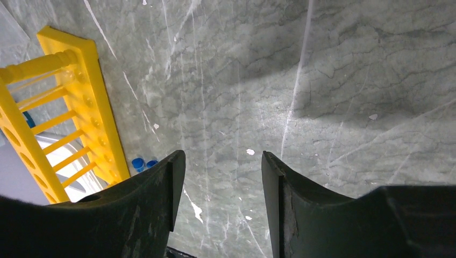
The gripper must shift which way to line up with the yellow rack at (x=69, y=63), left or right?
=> left
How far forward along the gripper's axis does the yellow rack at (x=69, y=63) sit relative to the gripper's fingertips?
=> 4.5 inches
